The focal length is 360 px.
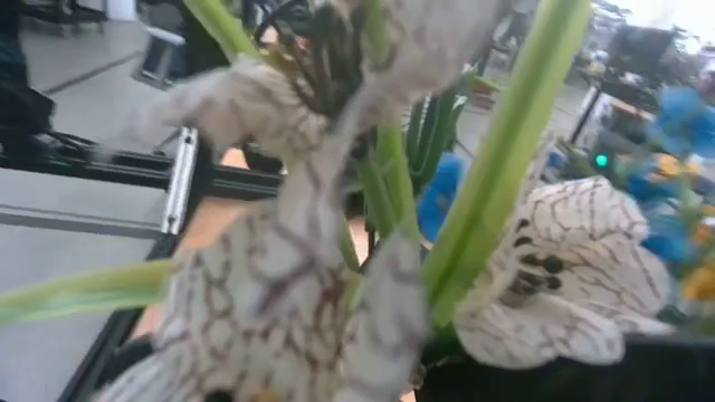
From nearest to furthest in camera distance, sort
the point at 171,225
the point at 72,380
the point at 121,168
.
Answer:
the point at 72,380 < the point at 171,225 < the point at 121,168

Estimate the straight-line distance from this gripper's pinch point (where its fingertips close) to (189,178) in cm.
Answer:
46.3

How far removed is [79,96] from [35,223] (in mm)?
2746

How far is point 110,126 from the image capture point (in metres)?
2.274

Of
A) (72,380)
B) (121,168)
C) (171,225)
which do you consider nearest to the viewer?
(72,380)

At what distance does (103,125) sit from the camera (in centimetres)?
226.5

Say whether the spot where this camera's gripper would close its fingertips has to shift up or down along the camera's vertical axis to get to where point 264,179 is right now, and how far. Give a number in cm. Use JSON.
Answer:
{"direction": "up", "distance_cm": 5.5}

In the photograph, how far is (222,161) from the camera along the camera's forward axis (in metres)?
0.664

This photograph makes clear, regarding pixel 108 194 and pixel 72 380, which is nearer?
pixel 72 380

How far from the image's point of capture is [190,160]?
19.81 inches

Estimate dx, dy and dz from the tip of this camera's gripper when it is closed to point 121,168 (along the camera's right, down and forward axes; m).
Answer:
(-0.369, -0.068, 0.438)

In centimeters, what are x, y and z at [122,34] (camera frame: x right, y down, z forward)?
(-272.9, -194.2, 417.8)

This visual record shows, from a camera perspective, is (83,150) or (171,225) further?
(83,150)

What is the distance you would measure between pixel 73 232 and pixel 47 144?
18.6 cm

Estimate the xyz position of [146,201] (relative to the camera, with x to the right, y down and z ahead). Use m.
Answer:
(-0.302, 0.001, 0.519)

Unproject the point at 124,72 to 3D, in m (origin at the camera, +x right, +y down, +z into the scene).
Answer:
(-2.056, -1.141, 3.182)

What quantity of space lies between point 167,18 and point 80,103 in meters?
1.150

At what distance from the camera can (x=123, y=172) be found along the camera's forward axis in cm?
53.9

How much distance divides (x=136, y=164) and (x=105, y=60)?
11.619 ft

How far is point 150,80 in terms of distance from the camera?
206.2 cm

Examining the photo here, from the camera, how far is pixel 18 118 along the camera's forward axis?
0.495 metres

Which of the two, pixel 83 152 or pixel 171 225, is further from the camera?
pixel 83 152

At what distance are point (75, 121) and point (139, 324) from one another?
2.517 metres

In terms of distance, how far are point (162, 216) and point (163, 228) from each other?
3.3cm

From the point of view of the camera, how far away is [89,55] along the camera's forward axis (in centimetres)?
331.1

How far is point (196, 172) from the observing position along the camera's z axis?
529 mm
